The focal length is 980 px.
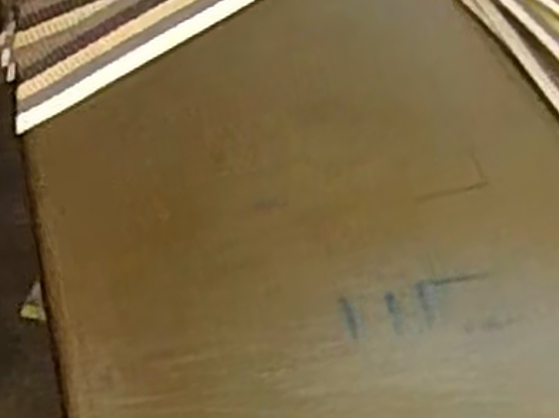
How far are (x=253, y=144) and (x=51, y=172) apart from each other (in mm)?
81

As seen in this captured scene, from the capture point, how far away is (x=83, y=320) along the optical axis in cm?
35.5

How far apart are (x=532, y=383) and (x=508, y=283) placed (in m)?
0.041

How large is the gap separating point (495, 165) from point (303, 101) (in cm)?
8.3

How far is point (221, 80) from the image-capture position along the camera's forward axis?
0.413 meters

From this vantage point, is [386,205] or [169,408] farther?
[386,205]

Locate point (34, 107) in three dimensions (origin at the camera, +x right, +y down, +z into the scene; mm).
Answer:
(-99, -41, 400)

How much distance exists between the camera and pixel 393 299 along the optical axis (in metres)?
0.367

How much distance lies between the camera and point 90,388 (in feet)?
1.115

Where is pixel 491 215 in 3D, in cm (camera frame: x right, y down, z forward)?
(8.4, 0.3, 38.6)

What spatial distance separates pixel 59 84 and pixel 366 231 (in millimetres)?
140

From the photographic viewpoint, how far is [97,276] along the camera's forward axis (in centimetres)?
36.5

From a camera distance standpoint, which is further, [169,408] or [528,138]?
[528,138]

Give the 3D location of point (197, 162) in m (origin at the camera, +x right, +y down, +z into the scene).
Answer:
(-0.033, -0.018, 0.393)

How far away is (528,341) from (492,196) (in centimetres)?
6.4

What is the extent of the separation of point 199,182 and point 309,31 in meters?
0.089

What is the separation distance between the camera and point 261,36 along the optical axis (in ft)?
1.400

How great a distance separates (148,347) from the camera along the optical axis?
34.9 centimetres

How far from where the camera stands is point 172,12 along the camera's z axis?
429 millimetres

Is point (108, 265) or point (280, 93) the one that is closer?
point (108, 265)

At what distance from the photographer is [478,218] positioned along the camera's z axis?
0.385m
